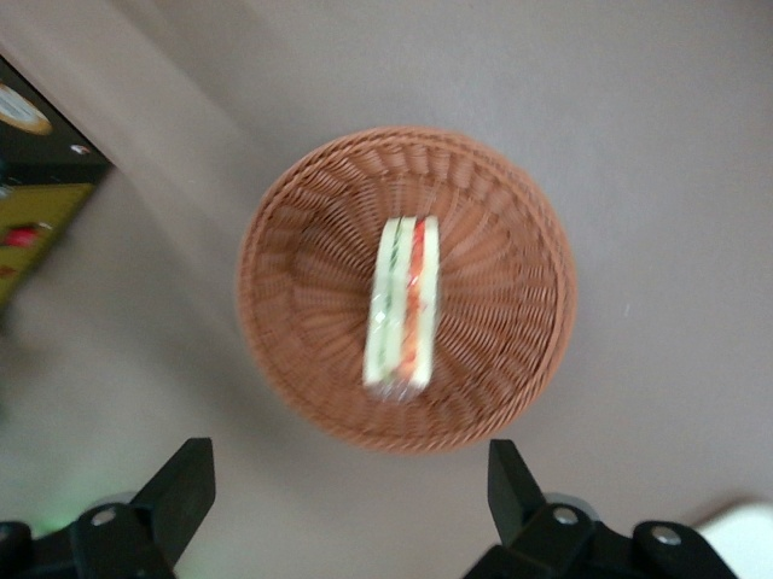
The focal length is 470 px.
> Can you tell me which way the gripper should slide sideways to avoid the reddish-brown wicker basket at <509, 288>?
left
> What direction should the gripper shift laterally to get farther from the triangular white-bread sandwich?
left
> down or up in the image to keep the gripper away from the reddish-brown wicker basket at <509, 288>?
down
